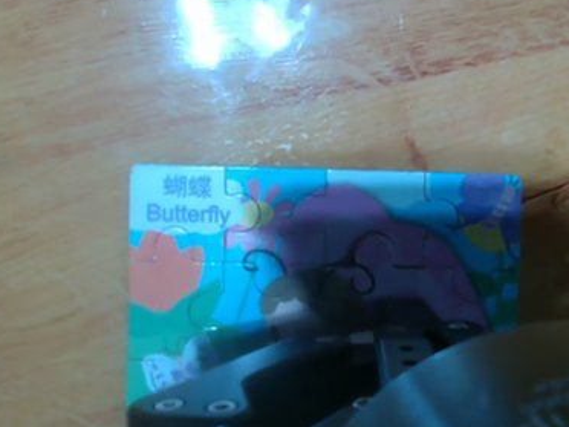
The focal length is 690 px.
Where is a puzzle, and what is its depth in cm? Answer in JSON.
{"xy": [269, 247], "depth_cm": 21.4}
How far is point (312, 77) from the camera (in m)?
0.214
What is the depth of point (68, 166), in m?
0.214
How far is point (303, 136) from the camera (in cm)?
21.5
